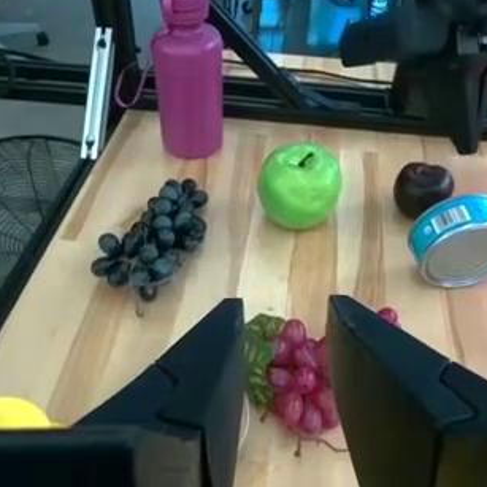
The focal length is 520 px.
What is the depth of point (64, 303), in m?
0.443
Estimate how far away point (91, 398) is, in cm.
38.2
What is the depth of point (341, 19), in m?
2.556
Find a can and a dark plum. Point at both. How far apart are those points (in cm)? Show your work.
Can: at (463, 238), depth ≈ 41.4 cm
Dark plum: at (424, 187), depth ≈ 49.5 cm
Offset in the image plane ≈ 4.9 cm
Depth offset = 49.5 - 41.4 = 8.1 cm
Distance = √(offset in the image plane² + depth offset²) = √(4.9² + 8.1²) = 9.5 cm
